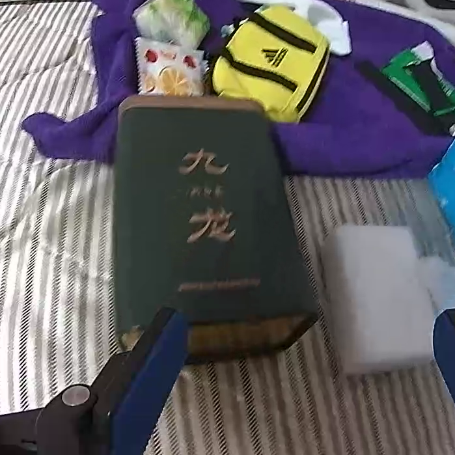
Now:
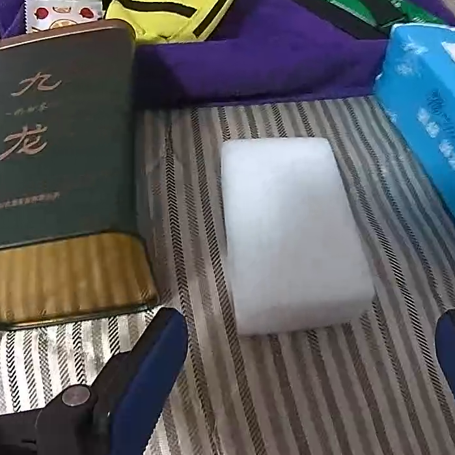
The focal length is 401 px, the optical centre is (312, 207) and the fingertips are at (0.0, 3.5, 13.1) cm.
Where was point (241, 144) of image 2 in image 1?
[349, 229]
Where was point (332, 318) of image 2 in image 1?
[406, 366]
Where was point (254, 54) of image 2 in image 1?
[348, 143]
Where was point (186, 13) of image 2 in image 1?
[289, 87]
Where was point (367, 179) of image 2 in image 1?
[422, 255]
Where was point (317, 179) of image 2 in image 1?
[402, 262]
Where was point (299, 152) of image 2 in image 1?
[390, 240]
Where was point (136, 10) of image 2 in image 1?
[242, 73]
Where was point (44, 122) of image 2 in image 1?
[226, 208]
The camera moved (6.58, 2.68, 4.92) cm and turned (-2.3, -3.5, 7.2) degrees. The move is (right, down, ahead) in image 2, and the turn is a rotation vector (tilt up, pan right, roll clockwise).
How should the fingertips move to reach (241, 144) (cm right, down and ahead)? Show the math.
Same point in image 1: (349, 229)
Lens distortion: small
Without the rotation = (349, 229) rotated by (2.3, 3.5, -7.2) degrees = (375, 207)
Parallax in x = 375 - 241 = 134 px
Pixels from centre = 375 - 312 = 63 px
Depth = (focal length * move right - pixels from centre * move ahead) / parallax = (401 * 6.58 - 63 * 4.92) / 134 = (2638.58 - 309.96) / 134 = 2328.62 / 134 = 17.4 cm
Right of the camera = (x - centre x) * depth / focal length = (241 - 312) * 17.4 / 401 = -3.1 cm
Down from the camera = (y - centre y) * depth / focal length = (144 - 207) * 17.4 / 401 = -2.7 cm
Offset = (right, down, depth) - fingertips = (-3.1, -2.7, 17.4) - (0.0, 3.5, 13.1) = (-3.1, -6.2, 4.3) cm
If I closed now, would that point be between the fingertips? no
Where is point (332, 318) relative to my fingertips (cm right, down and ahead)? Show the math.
Same point in image 1: (406, 366)
Lens distortion: too large to triangulate
Estimated depth ≈ 14.8 cm
Right of the camera = (x - centre x) * depth / focal length = (332 - 312) * 14.8 / 401 = 0.7 cm
Down from the camera = (y - centre y) * depth / focal length = (318 - 207) * 14.8 / 401 = 4.1 cm
Offset = (right, down, depth) - fingertips = (0.7, 4.1, 14.8) - (0.0, 3.5, 13.1) = (0.7, 0.6, 1.7) cm
If I closed now, would that point be between the fingertips? maybe
